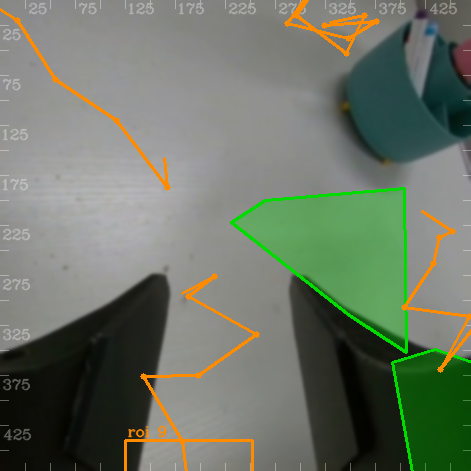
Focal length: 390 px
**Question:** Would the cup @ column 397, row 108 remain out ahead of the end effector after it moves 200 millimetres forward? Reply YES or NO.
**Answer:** YES

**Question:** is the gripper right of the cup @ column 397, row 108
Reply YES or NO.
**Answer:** NO

